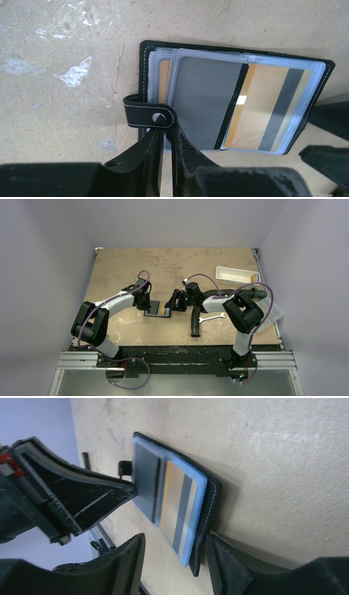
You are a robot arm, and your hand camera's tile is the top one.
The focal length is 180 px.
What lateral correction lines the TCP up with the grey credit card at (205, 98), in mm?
Right by 31 millimeters
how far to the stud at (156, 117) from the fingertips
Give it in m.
0.019 meters
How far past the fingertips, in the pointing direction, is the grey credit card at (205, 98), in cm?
1.7 centimeters
